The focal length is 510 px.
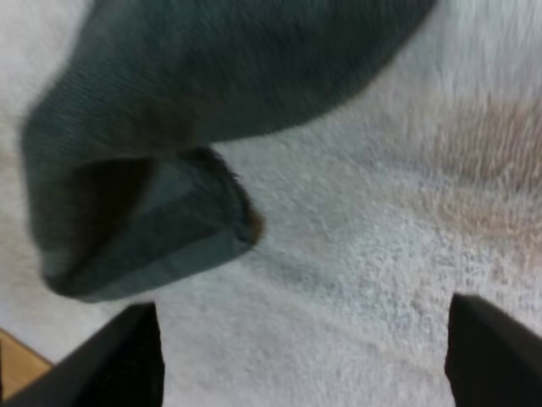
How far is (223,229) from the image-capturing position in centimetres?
28.3

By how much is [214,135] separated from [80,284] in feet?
0.522

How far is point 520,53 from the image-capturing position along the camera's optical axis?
0.617 feet

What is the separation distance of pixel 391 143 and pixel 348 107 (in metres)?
0.026

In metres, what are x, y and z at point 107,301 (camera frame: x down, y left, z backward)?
(0.062, 0.117, -0.358)

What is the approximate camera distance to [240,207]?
27.4cm

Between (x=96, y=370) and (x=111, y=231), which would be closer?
(x=96, y=370)

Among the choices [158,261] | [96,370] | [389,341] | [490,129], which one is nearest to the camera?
[96,370]

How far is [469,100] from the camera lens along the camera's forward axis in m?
0.201

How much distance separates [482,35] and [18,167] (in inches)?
13.04

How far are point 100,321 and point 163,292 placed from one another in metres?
0.075

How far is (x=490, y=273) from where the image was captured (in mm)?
210

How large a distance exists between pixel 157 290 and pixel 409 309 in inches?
6.58

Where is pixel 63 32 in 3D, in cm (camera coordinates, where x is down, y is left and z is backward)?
(-11.2, 13.4, -32.6)

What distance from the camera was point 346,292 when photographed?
250 millimetres

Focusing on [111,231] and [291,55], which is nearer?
[291,55]

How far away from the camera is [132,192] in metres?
0.310

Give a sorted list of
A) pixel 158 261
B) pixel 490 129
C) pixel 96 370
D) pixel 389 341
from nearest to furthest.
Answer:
pixel 96 370 < pixel 490 129 < pixel 389 341 < pixel 158 261

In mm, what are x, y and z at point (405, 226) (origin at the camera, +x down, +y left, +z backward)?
(7, -56, -226)

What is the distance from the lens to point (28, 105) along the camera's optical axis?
1.191ft

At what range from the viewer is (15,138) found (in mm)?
380

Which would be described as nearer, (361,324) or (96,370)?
(96,370)

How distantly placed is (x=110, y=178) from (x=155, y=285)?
0.234 ft
